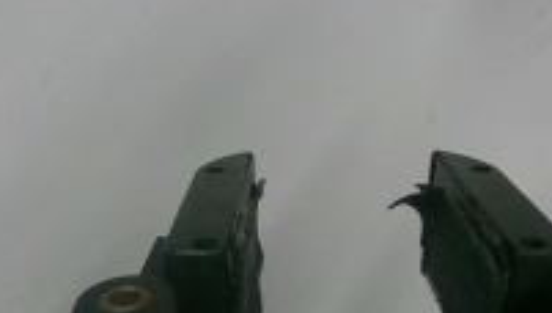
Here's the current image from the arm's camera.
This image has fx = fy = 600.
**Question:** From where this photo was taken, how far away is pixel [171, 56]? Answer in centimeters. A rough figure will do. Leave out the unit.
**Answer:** 18

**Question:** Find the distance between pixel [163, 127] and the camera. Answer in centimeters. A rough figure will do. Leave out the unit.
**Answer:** 17

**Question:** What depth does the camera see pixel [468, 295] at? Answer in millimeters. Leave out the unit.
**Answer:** 87

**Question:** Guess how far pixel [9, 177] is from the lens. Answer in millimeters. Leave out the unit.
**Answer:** 166

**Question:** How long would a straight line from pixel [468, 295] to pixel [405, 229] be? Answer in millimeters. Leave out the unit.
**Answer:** 79

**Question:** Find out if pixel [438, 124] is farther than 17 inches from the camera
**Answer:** No

